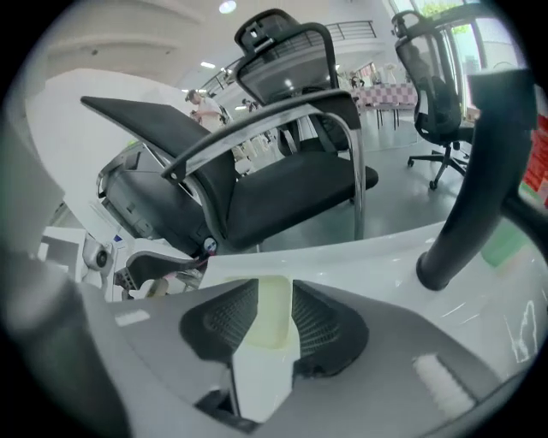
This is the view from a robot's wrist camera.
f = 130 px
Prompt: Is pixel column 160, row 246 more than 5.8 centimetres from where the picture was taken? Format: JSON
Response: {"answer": true}

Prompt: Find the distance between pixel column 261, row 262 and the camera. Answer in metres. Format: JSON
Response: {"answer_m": 0.192}

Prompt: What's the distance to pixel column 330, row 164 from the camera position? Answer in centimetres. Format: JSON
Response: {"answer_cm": 41.1}

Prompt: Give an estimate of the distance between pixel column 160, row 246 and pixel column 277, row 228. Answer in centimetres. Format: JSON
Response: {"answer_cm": 23.9}

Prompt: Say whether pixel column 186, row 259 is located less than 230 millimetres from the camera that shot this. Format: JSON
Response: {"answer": true}

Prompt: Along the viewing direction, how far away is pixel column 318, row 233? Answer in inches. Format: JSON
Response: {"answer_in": 30.6}

